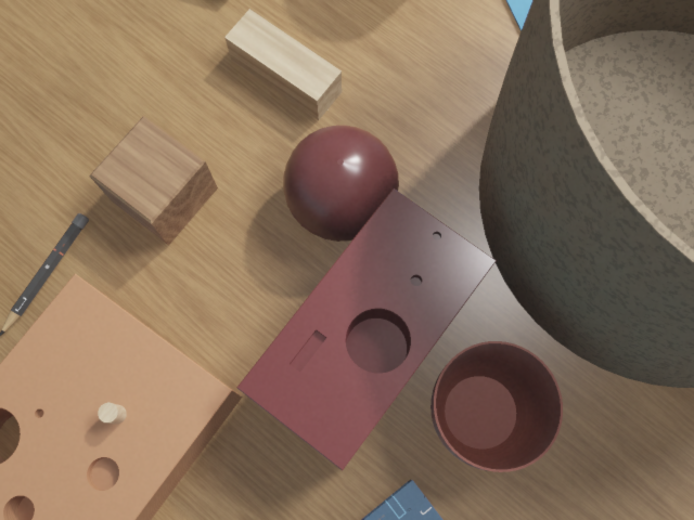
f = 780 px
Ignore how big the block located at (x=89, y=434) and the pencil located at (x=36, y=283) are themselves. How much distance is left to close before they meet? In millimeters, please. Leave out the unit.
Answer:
25
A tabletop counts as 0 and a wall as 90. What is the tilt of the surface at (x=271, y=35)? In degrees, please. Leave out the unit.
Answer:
0
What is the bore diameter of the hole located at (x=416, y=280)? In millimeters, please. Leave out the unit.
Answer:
6
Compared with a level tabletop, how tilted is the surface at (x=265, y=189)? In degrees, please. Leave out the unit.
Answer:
0
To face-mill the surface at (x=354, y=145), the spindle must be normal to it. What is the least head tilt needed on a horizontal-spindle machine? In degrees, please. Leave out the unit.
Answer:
67
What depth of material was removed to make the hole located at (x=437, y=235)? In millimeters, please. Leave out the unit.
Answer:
4
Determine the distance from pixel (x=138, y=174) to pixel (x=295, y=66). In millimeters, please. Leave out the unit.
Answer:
117
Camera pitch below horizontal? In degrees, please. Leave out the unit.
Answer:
75
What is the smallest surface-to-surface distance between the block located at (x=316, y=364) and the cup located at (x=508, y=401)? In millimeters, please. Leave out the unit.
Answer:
11
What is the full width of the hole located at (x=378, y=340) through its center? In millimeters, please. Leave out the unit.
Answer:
32
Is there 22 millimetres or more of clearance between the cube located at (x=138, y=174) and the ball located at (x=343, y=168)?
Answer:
yes
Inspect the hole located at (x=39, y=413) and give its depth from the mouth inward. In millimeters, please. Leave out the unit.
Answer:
6
